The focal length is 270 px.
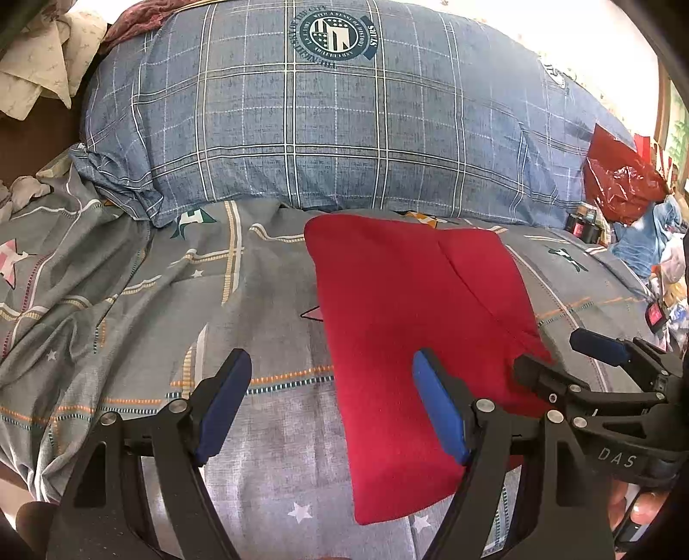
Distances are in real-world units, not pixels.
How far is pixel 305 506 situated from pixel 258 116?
1.592 feet

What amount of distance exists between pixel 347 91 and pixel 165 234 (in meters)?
0.393

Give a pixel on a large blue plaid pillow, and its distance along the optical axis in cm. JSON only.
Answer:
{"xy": [336, 129], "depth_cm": 38.1}

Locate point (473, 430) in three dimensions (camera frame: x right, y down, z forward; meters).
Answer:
(0.042, 0.044, 0.062)

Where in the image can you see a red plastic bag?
[620, 172]

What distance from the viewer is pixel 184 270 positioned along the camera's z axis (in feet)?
0.959

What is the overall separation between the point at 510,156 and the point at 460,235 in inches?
14.49

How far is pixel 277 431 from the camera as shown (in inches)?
6.73

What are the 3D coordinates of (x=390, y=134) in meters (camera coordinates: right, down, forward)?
(0.098, -0.249, 0.392)

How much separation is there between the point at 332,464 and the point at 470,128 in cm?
54.7

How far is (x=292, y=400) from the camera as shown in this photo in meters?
0.190

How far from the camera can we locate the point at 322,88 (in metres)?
0.352

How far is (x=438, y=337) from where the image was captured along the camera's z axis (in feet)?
0.541

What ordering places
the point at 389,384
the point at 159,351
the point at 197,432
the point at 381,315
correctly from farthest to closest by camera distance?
the point at 159,351
the point at 381,315
the point at 389,384
the point at 197,432

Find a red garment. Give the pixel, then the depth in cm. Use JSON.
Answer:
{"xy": [401, 328], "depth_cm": 16.8}

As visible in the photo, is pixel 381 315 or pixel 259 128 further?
pixel 259 128

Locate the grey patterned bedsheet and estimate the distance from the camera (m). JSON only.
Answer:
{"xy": [241, 302], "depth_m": 0.233}

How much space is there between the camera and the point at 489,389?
14.3 cm

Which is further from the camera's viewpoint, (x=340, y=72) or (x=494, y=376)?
(x=340, y=72)

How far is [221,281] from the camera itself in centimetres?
28.4

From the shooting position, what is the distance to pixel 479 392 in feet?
0.465
